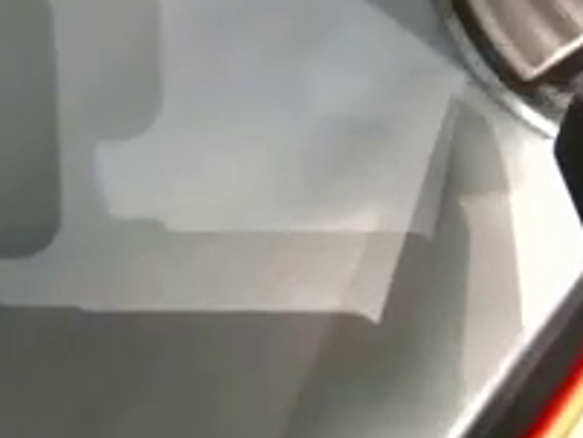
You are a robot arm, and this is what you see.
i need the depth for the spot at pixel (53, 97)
Roughly 152 millimetres.
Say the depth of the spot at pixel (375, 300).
Roughly 155 millimetres.
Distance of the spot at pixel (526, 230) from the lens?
Roughly 160 millimetres.
